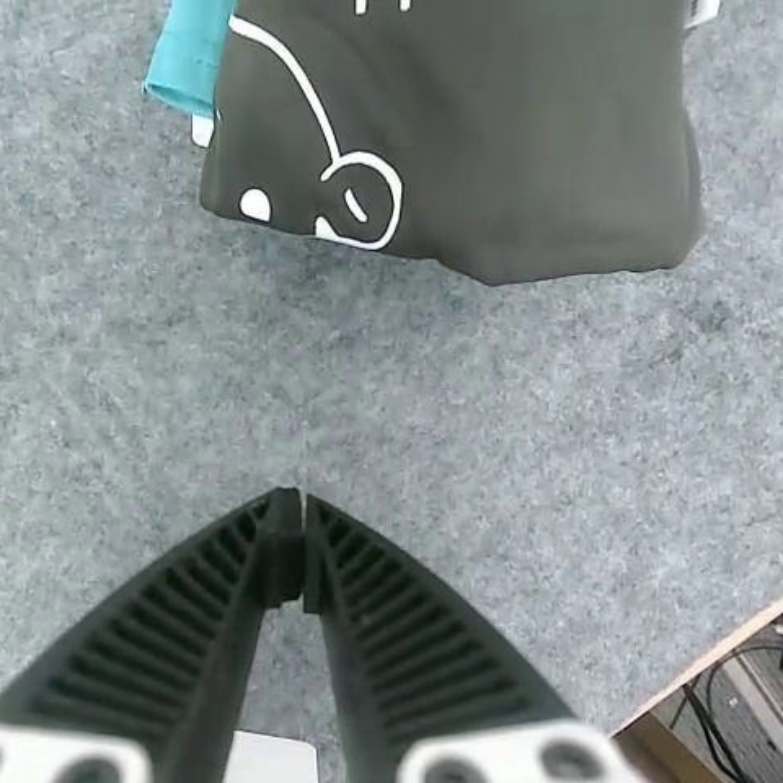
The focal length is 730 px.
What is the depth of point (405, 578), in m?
0.11
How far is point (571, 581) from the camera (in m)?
0.27
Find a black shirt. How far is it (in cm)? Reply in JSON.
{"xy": [465, 132], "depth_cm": 20.9}
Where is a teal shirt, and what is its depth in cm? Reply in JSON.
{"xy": [180, 59], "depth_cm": 22.8}
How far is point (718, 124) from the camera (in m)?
0.27
